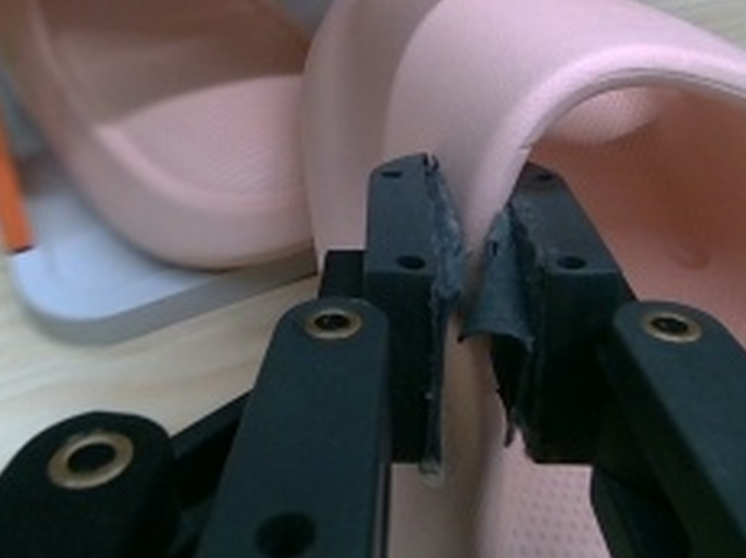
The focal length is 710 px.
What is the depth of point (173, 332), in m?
0.196
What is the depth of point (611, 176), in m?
0.193
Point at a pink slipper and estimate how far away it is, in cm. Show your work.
Location: (147, 43)
Opposite edges: (18, 96), (270, 1)
Apparent size = √((270 − 18)² + (96 − 1)²) = 269 px
Physical size ≈ 8.9 cm
Distance from the camera = focal length × physical size / apparent size = 710 × 8.9 / 269 = 23.5 cm
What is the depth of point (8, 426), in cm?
17.0
